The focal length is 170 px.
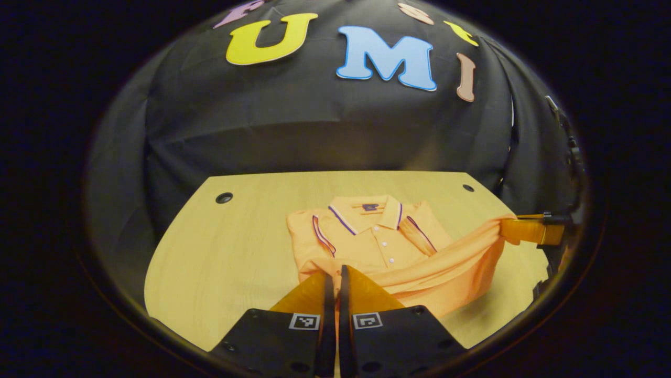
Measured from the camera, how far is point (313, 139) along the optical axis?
1.756 ft

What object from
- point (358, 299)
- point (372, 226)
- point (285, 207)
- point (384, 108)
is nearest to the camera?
point (358, 299)

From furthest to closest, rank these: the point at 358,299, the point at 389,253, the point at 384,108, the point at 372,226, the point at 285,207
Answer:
the point at 384,108 → the point at 285,207 → the point at 372,226 → the point at 389,253 → the point at 358,299

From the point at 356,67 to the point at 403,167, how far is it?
45.2 cm

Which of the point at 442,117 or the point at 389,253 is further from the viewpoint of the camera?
the point at 442,117

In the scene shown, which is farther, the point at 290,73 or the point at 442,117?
the point at 442,117

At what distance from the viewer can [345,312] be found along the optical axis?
72 mm

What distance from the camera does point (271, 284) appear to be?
0.229 metres

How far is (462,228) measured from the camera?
0.345 metres

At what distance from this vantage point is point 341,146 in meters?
0.556

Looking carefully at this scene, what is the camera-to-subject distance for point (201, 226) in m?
0.317

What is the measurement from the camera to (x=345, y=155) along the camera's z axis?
576mm

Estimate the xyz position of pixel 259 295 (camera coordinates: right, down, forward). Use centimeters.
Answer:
(-12.8, 19.0, 20.6)

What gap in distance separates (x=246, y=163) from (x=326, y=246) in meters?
0.493

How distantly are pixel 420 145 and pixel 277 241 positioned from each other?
0.598m

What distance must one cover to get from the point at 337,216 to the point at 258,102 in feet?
1.605

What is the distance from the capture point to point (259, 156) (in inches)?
21.97

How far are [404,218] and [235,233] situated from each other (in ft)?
1.232

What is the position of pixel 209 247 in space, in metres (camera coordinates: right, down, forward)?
(-0.278, 0.134, 0.271)

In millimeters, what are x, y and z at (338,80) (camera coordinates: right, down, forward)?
(6, -412, 423)

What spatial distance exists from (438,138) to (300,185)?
56.1 centimetres

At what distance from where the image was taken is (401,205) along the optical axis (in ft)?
1.354
